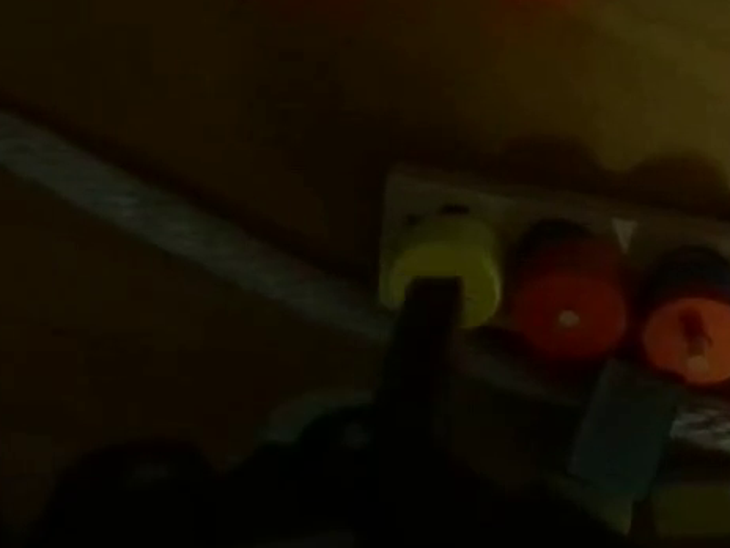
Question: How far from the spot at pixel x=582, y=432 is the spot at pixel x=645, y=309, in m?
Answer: I'd say 0.045 m.

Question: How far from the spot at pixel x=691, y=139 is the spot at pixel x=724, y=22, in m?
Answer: I'd say 0.041 m.

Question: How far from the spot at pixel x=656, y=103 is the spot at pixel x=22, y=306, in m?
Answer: I'd say 0.257 m.

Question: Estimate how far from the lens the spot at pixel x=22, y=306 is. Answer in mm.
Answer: 470 mm, roughly.

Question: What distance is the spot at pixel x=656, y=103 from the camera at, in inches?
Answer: Looks like 13.7 in.

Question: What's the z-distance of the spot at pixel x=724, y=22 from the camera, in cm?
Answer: Close to 32.7 cm.

